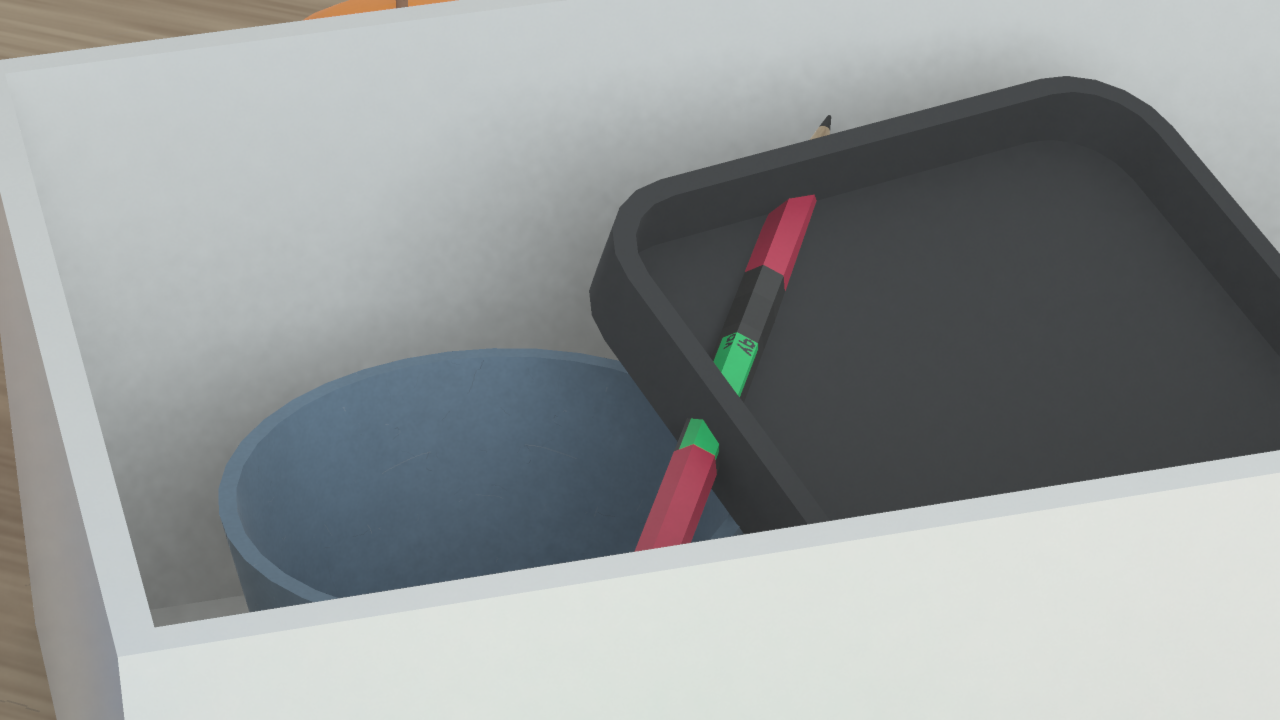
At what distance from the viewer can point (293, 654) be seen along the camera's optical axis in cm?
59.0

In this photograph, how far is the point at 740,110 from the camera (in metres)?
0.79

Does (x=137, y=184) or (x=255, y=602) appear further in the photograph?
(x=137, y=184)

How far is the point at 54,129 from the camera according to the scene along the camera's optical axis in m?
0.76

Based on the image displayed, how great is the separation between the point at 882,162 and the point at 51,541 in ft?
0.53

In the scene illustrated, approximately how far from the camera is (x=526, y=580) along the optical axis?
0.60m

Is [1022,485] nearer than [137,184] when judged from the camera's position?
Yes

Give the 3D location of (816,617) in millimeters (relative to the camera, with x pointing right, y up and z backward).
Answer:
(26, -37, -608)

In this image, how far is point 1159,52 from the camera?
0.80m

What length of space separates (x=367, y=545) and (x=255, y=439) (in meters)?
0.04

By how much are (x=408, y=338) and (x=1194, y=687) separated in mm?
214

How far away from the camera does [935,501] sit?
2.283 ft

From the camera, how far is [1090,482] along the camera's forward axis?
0.61 m

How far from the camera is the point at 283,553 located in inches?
28.32

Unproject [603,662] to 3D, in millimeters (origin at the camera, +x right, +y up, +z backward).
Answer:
(-5, -44, -603)

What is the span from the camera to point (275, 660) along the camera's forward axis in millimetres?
589

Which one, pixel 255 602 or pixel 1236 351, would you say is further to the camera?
pixel 1236 351

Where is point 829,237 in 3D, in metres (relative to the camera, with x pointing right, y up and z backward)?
(0.033, 0.021, -0.732)

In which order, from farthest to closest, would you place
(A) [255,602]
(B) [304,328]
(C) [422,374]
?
(B) [304,328] → (C) [422,374] → (A) [255,602]

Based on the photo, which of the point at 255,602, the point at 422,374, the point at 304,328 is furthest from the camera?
the point at 304,328

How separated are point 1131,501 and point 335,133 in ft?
0.70

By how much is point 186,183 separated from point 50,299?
0.317 feet

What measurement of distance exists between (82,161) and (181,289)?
3.3 cm
